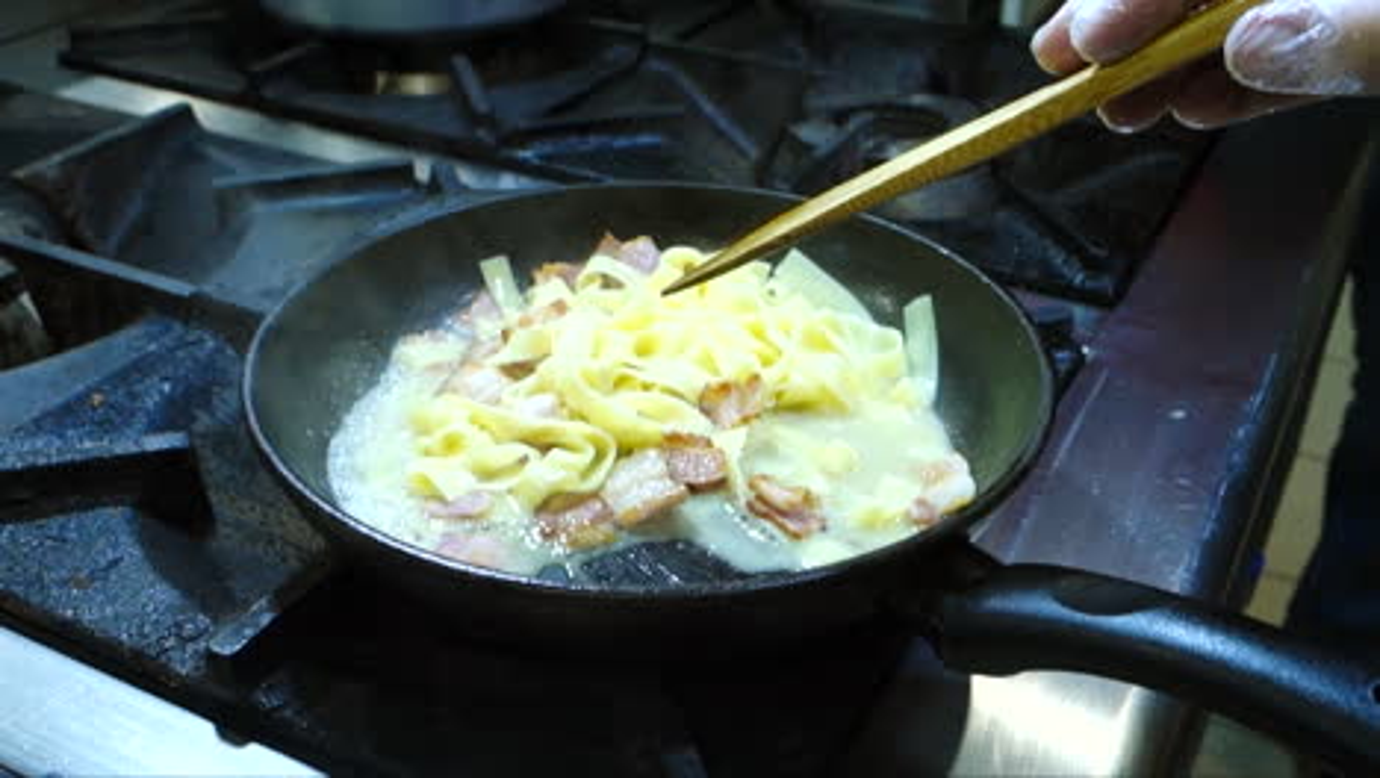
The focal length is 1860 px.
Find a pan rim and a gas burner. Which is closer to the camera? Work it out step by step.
Pan rim: pixel (644, 593), depth ~ 56.8 cm
Gas burner: pixel (877, 145), depth ~ 94.4 cm
Comparison: 56.8 < 94.4
Answer: pan rim
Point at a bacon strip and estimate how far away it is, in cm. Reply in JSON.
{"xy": [641, 487], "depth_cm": 68.1}
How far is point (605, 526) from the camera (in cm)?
67.2
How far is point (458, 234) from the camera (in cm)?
80.1
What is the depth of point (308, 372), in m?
0.730
